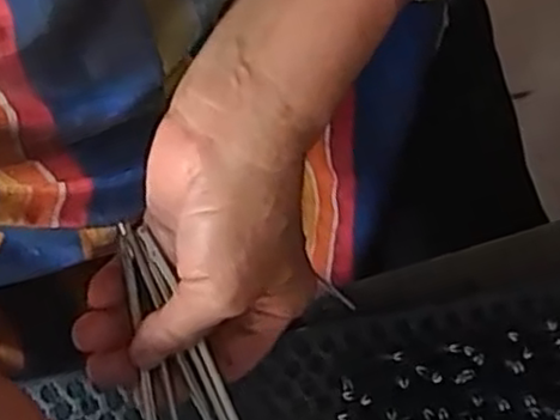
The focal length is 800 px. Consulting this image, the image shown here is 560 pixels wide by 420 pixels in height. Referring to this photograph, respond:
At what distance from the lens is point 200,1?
31.4 cm

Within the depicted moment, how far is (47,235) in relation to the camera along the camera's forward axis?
46.0 centimetres

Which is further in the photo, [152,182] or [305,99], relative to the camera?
[152,182]

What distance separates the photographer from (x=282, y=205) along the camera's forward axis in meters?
0.308

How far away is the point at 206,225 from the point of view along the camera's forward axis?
308mm

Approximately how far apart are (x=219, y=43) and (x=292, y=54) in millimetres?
31

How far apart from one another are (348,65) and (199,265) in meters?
0.096

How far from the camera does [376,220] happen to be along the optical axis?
51.1 cm

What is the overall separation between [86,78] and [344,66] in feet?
0.333

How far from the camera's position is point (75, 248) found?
462mm

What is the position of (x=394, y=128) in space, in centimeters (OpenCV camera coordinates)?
(6.8, -4.8, 47.5)

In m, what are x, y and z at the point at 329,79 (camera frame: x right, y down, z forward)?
(0.019, -0.050, 0.305)

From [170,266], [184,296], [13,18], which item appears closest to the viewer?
[13,18]

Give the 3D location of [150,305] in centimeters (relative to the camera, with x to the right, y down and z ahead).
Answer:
(-5.6, 4.2, 35.3)

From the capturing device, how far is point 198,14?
0.318 meters

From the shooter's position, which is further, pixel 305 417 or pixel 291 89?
pixel 305 417

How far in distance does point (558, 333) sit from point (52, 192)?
0.278 metres

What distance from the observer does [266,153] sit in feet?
0.988

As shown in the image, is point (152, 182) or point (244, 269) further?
point (152, 182)

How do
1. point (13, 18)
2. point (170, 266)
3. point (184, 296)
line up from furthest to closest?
point (170, 266) → point (184, 296) → point (13, 18)

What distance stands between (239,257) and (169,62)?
86 mm

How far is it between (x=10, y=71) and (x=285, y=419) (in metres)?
0.195

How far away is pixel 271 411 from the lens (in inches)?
14.80
